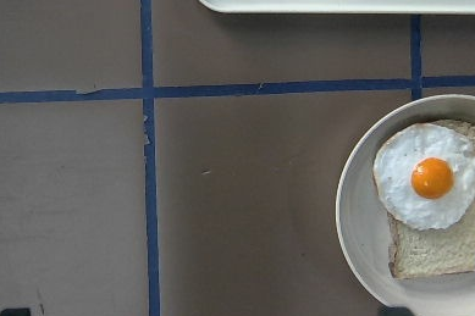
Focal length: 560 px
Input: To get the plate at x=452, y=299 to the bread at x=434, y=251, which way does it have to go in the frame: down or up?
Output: Up.
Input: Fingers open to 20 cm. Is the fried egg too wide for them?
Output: No.
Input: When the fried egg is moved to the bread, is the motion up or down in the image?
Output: Down.
